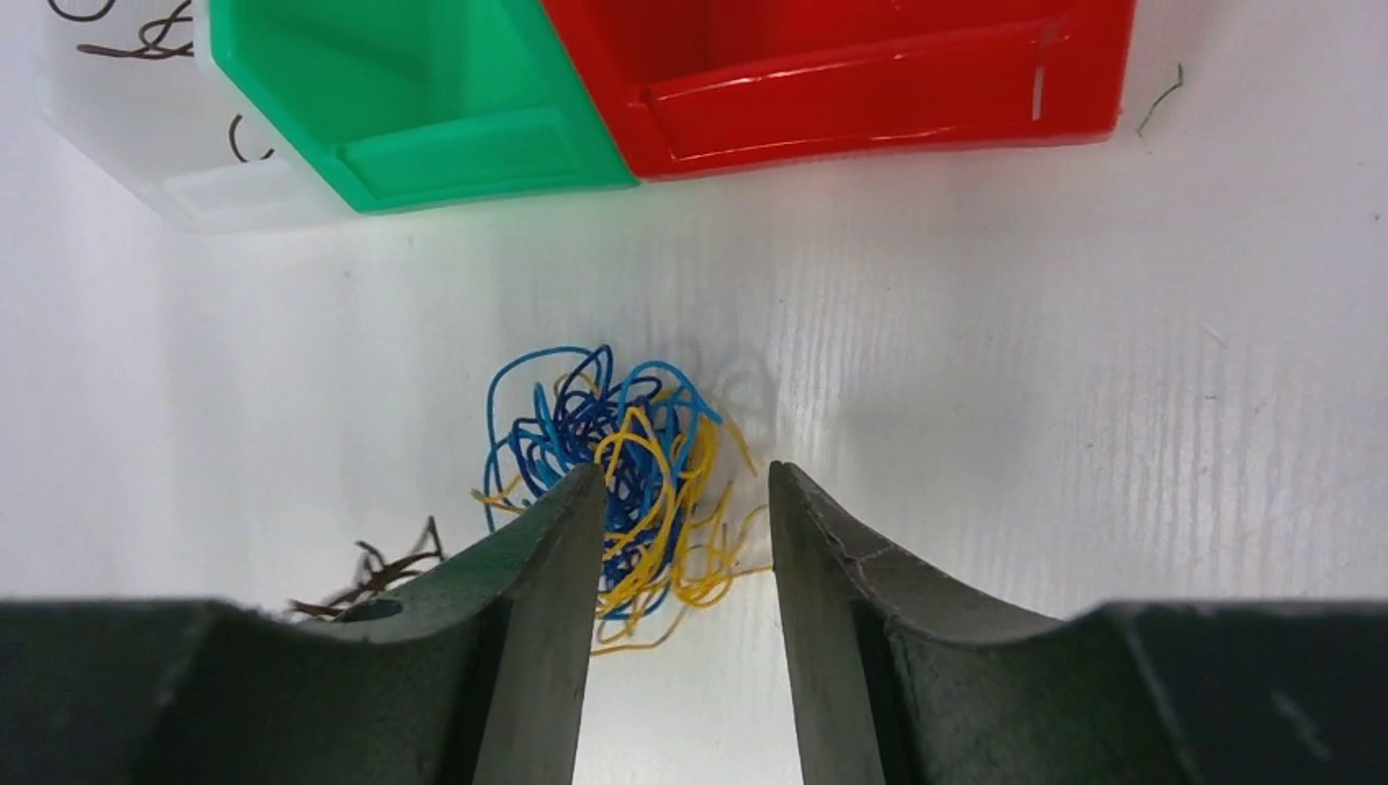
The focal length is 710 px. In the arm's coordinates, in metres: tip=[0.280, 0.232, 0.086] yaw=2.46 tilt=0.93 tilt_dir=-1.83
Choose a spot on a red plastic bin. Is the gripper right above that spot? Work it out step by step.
Red plastic bin: pixel (735, 82)
Where the gripper would land: (806, 435)
Offset right in the picture ≈ -0.001 m
Offset up in the picture ≈ 0.090 m
Picture right, in the arm's axes = (cos(yaw), sin(yaw)) = (cos(2.46), sin(2.46)) = (-0.777, 0.630)
Picture up, in the arm's axes = (-sin(yaw), cos(yaw)) = (-0.630, -0.777)
Move = offset right × picture right + offset up × picture up = -0.001 × (-0.777, 0.630) + 0.090 × (-0.630, -0.777) = (-0.056, -0.071) m
Goal = tip + move = (0.280, 0.232) + (-0.056, -0.071) = (0.224, 0.161) m
Distance to move = √((-0.056)² + (-0.071)²) = 0.090 m
Lined up (within 0.02 m)? 0.090 ≥ 0.02, so no
